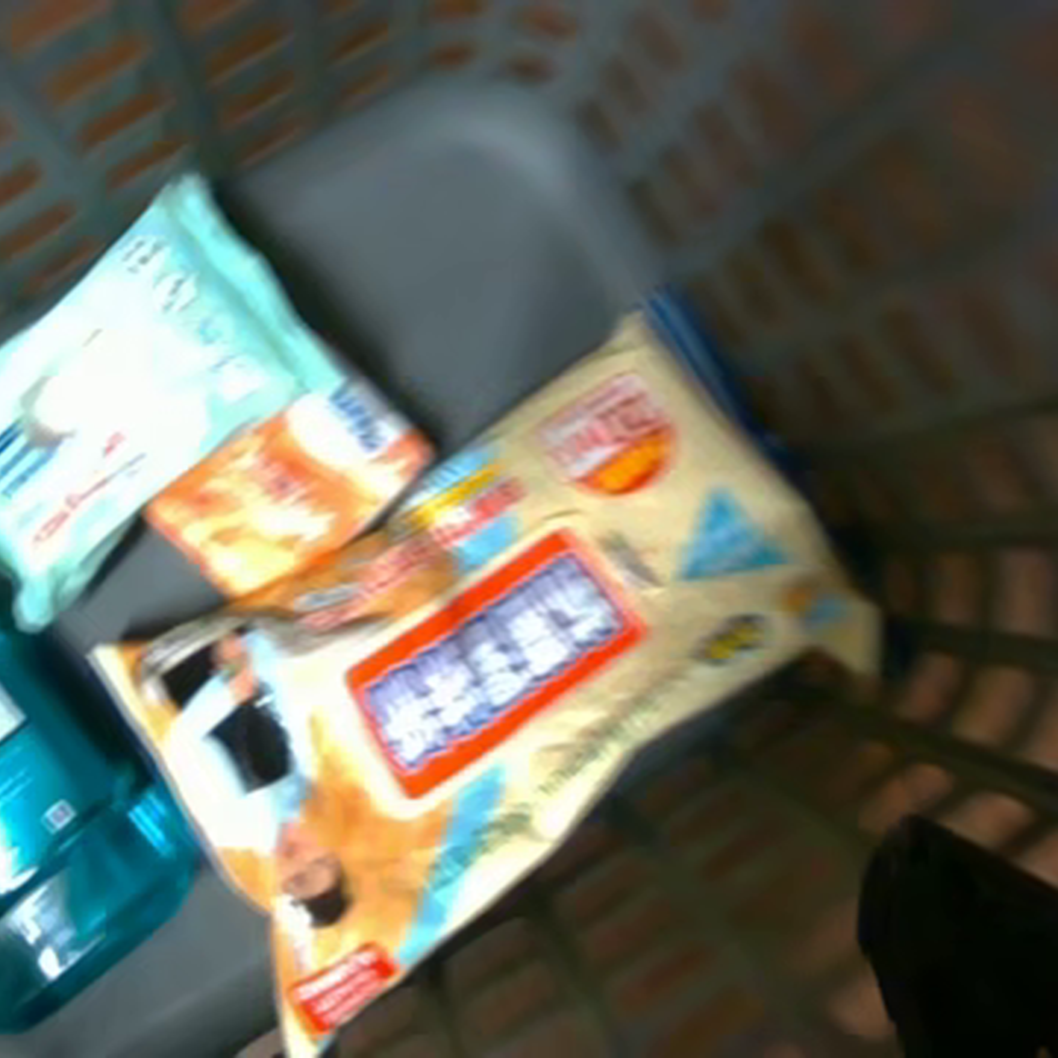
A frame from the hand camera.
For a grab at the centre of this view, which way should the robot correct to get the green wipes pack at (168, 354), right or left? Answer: left
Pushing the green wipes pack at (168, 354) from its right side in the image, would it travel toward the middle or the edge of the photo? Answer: the edge
